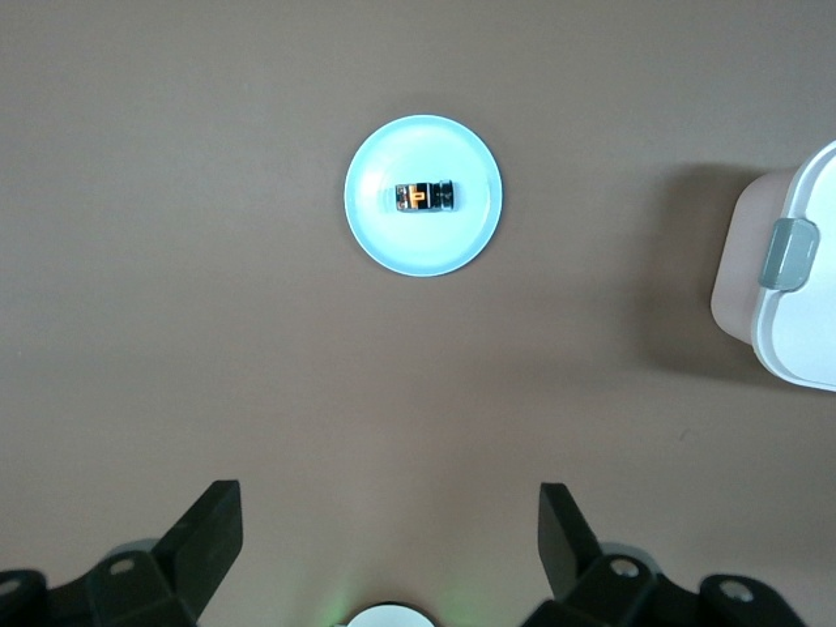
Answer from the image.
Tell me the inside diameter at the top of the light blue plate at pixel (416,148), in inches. 6.7
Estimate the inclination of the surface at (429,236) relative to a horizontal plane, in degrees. 1
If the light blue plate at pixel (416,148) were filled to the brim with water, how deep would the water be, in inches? 0.4
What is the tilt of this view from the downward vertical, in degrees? 10
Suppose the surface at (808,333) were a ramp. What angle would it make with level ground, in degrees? 2
